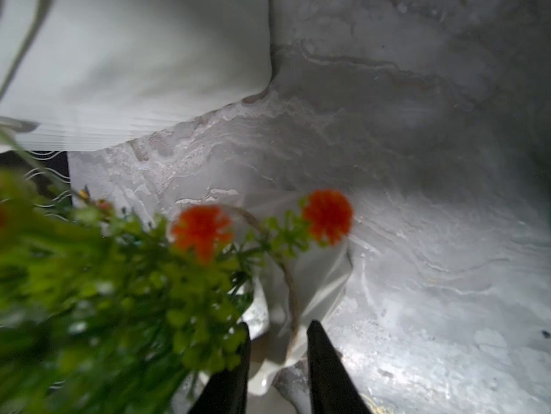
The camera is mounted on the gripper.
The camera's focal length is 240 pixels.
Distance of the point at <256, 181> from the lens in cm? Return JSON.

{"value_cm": 18.7}

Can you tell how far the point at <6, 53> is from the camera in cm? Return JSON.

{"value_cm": 8.8}

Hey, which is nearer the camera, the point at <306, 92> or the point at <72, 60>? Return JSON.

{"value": "point at <72, 60>"}

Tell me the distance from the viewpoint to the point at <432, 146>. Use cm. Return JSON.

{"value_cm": 11.9}

